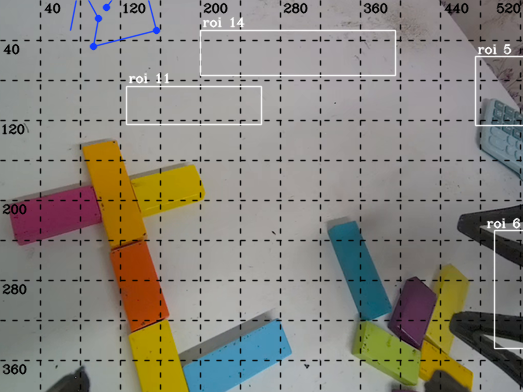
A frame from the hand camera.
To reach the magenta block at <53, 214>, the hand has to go left.
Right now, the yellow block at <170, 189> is 23.3 cm from the gripper tips.
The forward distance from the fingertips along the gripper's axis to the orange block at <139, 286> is 14.6 cm.
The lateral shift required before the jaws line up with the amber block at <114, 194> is 12.0 cm to the left.
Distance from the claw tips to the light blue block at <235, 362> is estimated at 18.8 cm.
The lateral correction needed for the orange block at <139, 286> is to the left.
